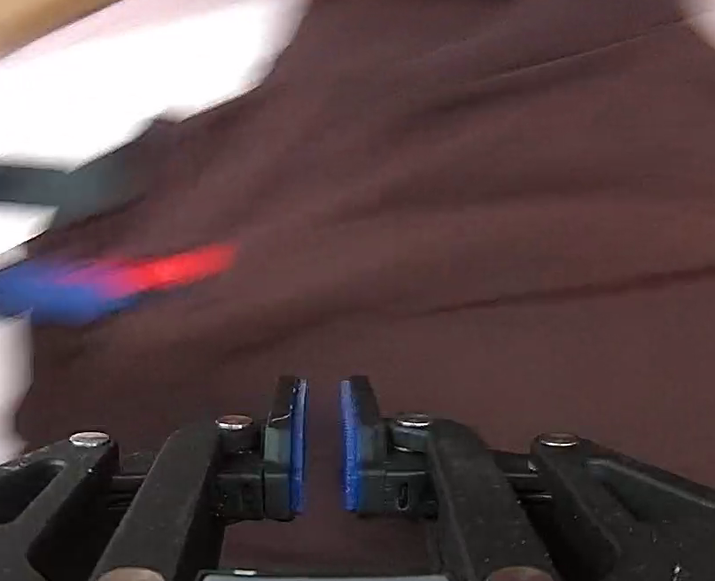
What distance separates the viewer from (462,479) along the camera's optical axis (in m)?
0.081

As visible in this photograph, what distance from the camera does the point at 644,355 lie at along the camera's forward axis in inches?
5.45

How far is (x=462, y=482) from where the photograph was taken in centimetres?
8.0

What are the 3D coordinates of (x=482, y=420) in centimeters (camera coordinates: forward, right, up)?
(14.3, 2.8, -2.9)

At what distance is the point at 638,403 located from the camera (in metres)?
0.134

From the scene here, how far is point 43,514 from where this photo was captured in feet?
0.228

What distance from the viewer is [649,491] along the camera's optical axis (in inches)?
3.08

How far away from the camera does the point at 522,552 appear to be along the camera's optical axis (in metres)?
0.066

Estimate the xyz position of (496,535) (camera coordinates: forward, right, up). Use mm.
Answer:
(68, 15, -27)

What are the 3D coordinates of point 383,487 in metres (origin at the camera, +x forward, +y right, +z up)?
(0.095, 0.004, -0.029)

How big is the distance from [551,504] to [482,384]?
0.225ft

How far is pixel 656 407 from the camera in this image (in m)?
0.132

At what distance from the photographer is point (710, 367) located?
13.2 centimetres
